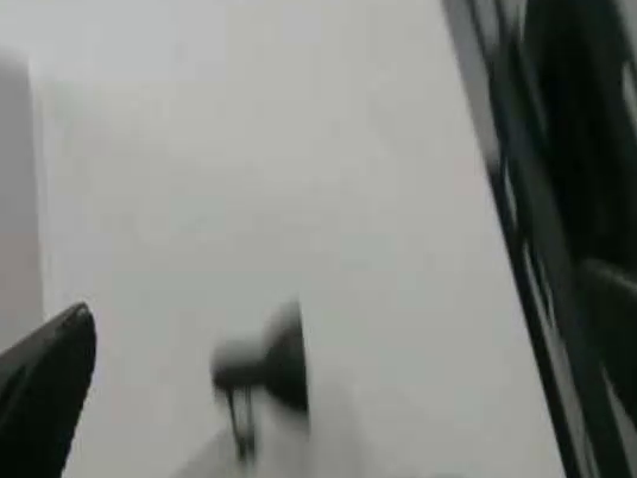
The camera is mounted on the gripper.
What's the camera depth reading for pixel (95, 249)? In centimeters, please.
108.4 centimetres
What's the camera depth reading for pixel (142, 115)? In centimeters, please.
109.9 centimetres
What's the camera depth reading for pixel (517, 71)? In centimeters, please.
110.1 centimetres
What's the camera depth reading for pixel (503, 303)? In centimeters, please.
89.5 centimetres
